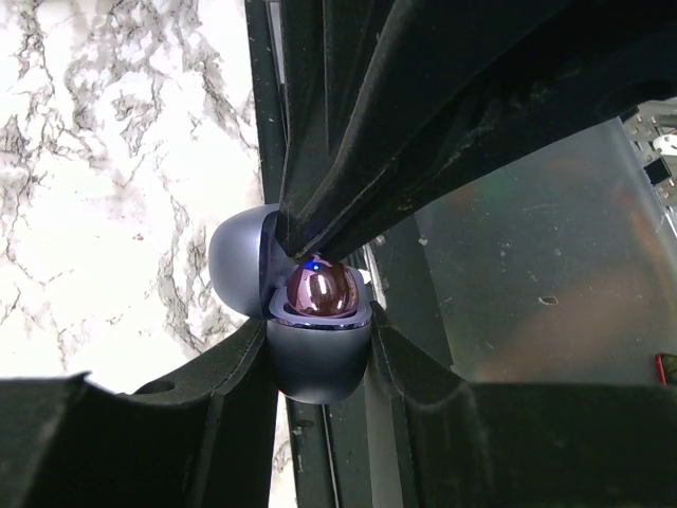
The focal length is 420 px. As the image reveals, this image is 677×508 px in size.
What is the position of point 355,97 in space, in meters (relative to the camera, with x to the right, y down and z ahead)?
(0.003, -0.031, 0.080)

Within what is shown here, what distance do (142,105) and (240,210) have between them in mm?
141

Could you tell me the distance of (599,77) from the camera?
0.055 meters

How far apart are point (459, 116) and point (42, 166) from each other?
0.390 metres

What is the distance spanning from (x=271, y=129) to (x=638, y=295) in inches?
18.17

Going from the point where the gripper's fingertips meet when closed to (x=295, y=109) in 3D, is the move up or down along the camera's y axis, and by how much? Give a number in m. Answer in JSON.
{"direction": "up", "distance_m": 0.055}

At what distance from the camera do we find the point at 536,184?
0.505 m

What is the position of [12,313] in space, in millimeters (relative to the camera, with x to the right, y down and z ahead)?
(-238, 40, 296)

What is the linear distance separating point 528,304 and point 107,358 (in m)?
0.391

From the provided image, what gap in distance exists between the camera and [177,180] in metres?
0.374

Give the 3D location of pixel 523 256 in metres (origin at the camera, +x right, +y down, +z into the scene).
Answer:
(0.200, -0.003, 0.454)

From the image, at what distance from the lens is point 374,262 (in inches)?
15.64

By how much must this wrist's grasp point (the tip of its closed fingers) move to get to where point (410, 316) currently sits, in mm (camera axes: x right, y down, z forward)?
(71, 35, 238)

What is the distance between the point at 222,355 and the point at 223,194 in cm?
31.0

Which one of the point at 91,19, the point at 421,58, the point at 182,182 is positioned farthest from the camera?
the point at 91,19

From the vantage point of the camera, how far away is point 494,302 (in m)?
0.420

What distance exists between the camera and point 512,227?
467 mm

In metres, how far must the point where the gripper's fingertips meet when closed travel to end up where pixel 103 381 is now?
0.233

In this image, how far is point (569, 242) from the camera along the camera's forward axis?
1.588 ft

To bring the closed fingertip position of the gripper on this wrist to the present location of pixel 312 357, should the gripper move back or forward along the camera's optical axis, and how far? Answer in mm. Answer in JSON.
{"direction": "back", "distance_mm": 55}

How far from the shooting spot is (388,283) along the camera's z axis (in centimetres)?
39.4

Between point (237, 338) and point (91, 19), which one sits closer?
point (237, 338)

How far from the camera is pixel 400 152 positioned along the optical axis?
7.1cm

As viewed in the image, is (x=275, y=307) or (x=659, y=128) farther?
(x=659, y=128)

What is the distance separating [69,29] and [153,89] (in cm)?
10.1

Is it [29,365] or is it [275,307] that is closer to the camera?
[275,307]

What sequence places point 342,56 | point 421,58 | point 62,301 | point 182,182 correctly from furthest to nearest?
point 182,182
point 62,301
point 342,56
point 421,58
